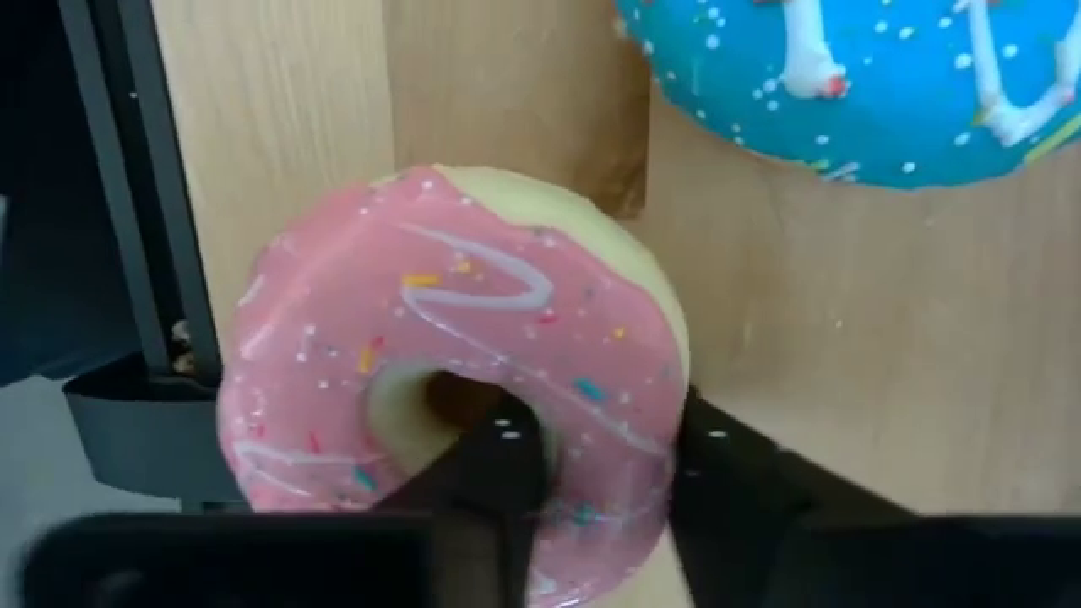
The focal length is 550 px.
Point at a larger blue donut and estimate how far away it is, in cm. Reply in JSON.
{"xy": [847, 85], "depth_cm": 6.4}
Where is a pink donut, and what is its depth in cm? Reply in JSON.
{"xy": [402, 281], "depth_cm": 7.6}
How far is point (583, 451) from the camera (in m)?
0.08
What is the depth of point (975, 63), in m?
0.06
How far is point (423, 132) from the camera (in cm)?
9.8
